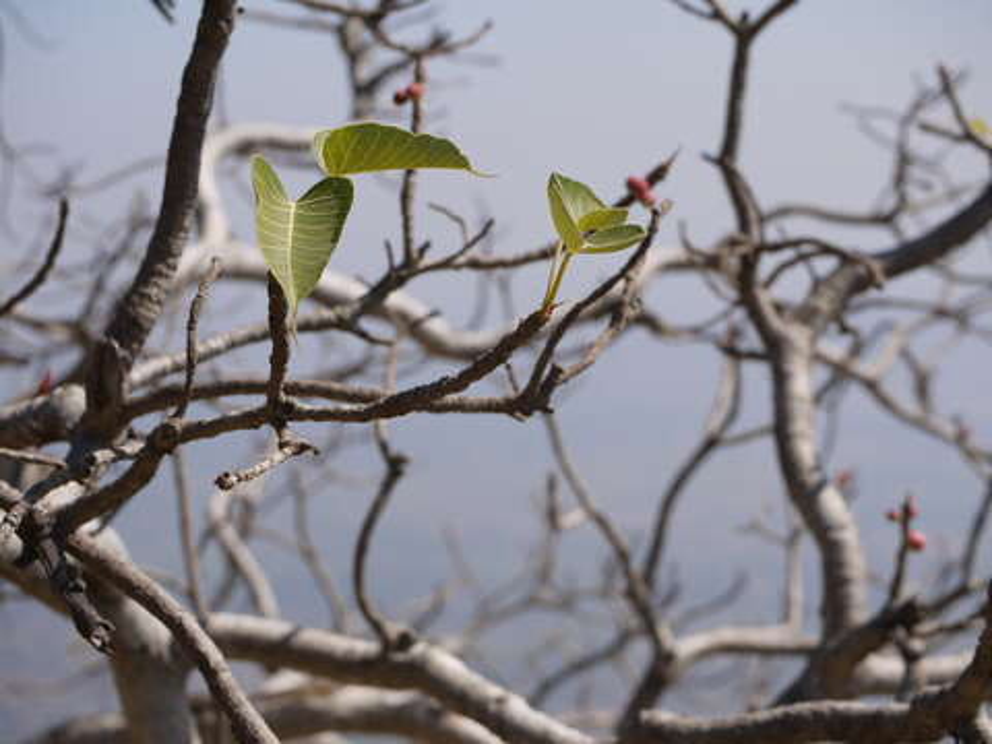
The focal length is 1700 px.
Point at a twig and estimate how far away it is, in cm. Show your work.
Location: (193, 331)
Edges: (178, 416), (213, 257)
Span in pixels = √((213 - 178)² + (416 - 257)²) = 163 px
Actual span ≈ 9.3 cm
Distance from the camera = focal length × actual span / span in pixels = 1700 × 9.3 / 163 = 97.0 cm
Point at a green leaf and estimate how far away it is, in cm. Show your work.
Location: (383, 149)
Edges: (315, 147), (484, 174)
Span in pixels = √((484 - 315)² + (174 - 147)²) = 171 px
Actual span ≈ 8.2 cm
Distance from the camera = focal length × actual span / span in pixels = 1700 × 8.2 / 171 = 81.5 cm
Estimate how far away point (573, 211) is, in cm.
83.6
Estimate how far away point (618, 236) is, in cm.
85.0
